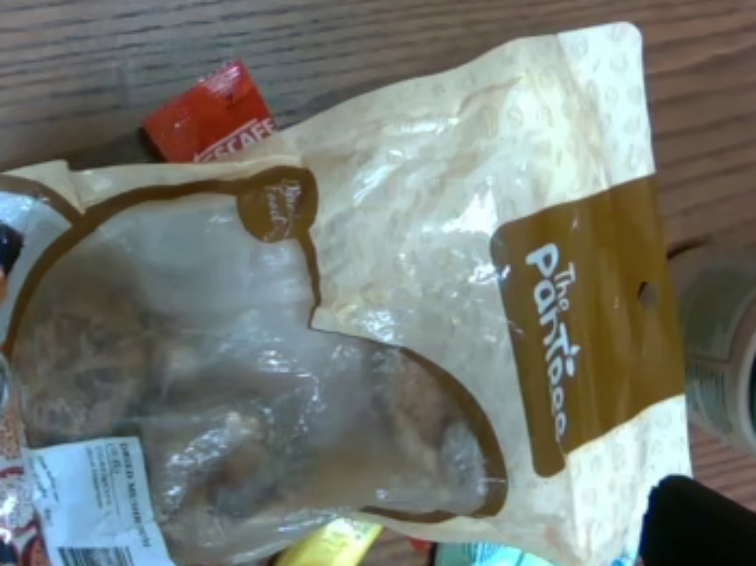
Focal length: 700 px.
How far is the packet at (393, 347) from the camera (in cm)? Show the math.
Physical size ≈ 19.8 cm
Opposite edges: (4, 447), (667, 277)
Size in the image = √((667 − 4)² + (447 − 277)²) = 684 px
Distance = focal length × physical size / size in the image = 700 × 19.8 / 684 = 20.3 cm
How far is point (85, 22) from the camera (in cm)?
20.5
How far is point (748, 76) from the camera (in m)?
0.256
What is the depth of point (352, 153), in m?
0.179
